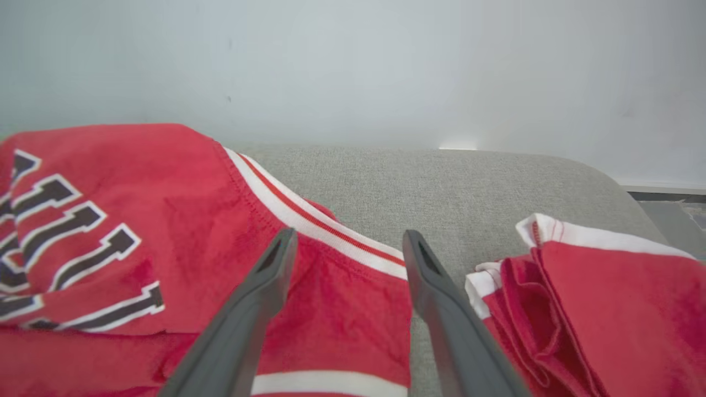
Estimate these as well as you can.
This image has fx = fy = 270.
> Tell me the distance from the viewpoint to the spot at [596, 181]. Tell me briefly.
The depth is 23.4 centimeters.
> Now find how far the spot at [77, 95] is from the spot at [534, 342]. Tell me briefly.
Approximately 71.3 centimeters.
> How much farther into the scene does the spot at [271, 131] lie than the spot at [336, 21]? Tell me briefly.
The gap is 14.5 centimeters.
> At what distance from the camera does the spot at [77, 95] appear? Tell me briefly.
Around 45.7 centimeters.
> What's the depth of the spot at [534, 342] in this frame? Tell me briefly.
It's about 12.2 centimeters away.
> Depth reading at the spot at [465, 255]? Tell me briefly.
Roughly 19.0 centimeters from the viewpoint.
